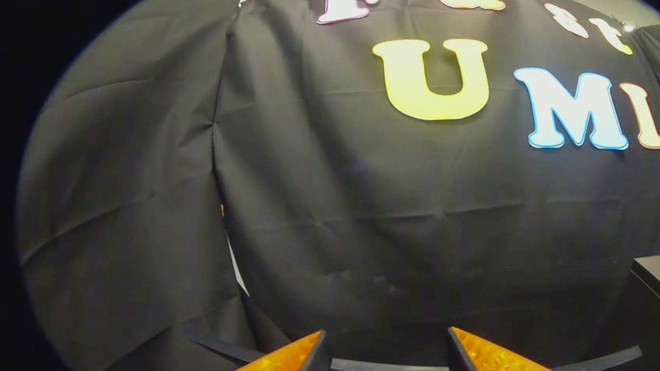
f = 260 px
As far as I can tell, the spot at pixel (412,53) is 633 millimetres from the camera.
As far as I can tell, the spot at pixel (419,136) is 637 millimetres from the camera.
As far as I can tell, the spot at pixel (209,198) is 626 millimetres from the camera.
As far as I can tell, the spot at pixel (494,335) is 575 millimetres from the camera.
As far as I can tell, the spot at pixel (590,112) is 441 millimetres from the camera.
As far as I can tell, the spot at pixel (344,239) is 676 millimetres from the camera.
Seen from the camera, the spot at pixel (298,57) lies at a depth of 689 millimetres.
